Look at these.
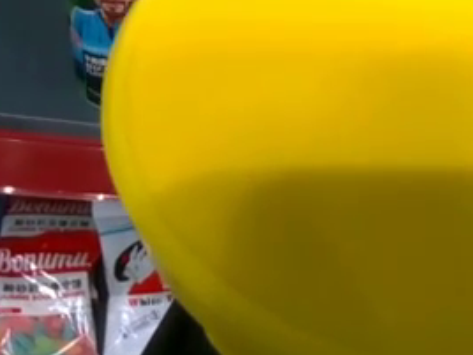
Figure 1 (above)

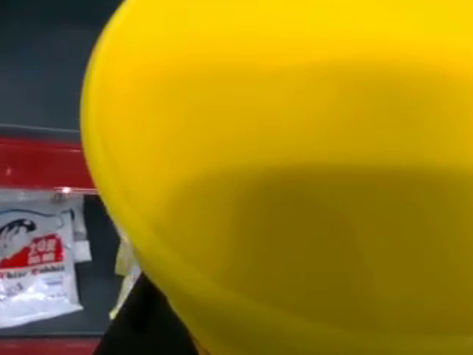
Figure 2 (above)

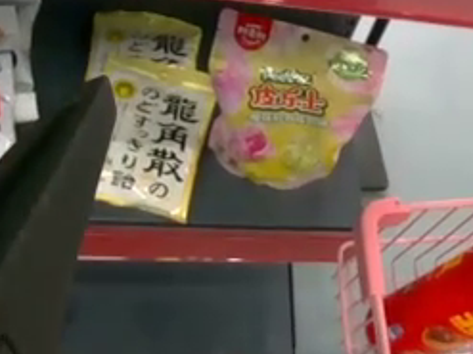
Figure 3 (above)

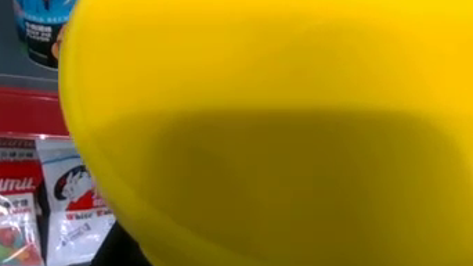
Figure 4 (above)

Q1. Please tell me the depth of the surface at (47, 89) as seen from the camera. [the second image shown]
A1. Depth: 16.0 inches.

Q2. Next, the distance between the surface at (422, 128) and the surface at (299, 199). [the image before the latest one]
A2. Just about 34.3 inches.

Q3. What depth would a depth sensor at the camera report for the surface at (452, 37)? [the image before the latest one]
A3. It's roughly 65.2 inches from the lens.

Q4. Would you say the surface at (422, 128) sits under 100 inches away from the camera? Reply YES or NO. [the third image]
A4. YES.

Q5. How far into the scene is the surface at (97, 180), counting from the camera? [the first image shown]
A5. About 15.3 inches from the camera.

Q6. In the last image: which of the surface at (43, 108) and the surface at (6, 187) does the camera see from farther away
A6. That would be the surface at (6, 187).

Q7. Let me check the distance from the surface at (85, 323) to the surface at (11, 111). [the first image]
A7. Around 15.7 inches.

